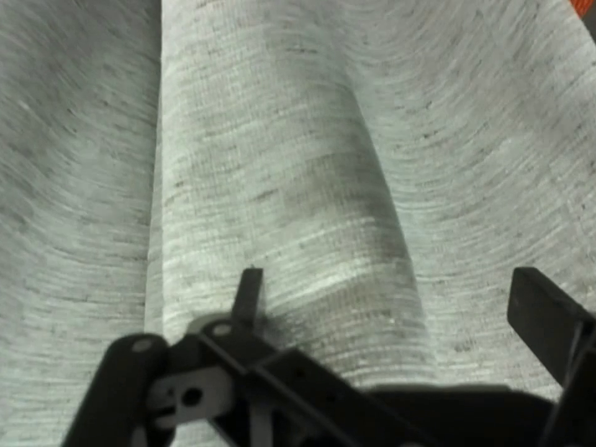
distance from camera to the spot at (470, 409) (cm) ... 9.0
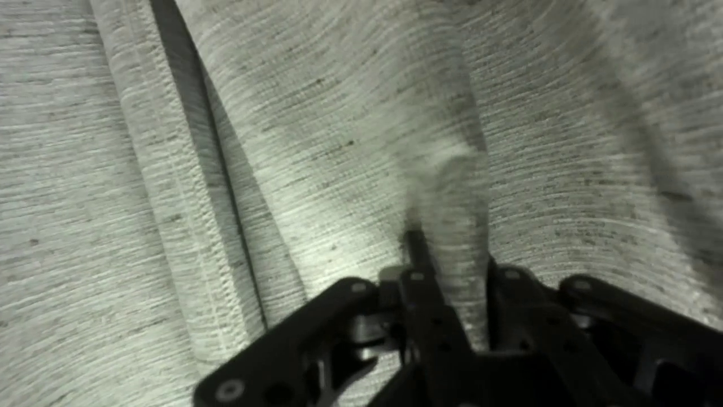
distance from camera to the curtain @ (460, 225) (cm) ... 15.6
